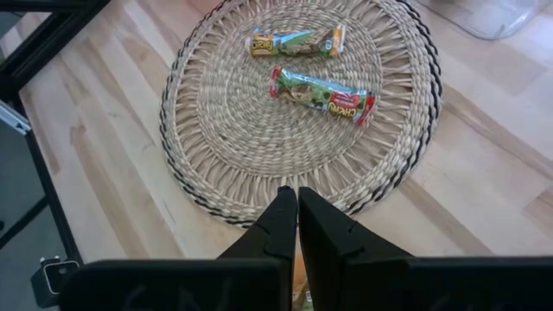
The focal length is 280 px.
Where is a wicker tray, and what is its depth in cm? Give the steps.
Location: (251, 142)
Opposite edges: (160, 113), (438, 113)
Span in pixels = 438 − 160 = 278 px
Physical span ≈ 36.7 cm
Depth = focal length × physical span ÷ span in pixels = 280 × 36.7 ÷ 278 = 37.0 cm
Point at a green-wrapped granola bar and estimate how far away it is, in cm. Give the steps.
Location: (327, 96)
Opposite edges: (271, 82), (370, 109)
Span in pixels = √((370 − 271)² + (109 − 82)²) = 103 px
Physical span ≈ 12.5 cm
Depth = focal length × physical span ÷ span in pixels = 280 × 12.5 ÷ 103 = 34.0 cm
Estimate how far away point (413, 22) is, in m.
0.34
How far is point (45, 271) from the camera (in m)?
0.35
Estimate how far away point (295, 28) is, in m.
0.39
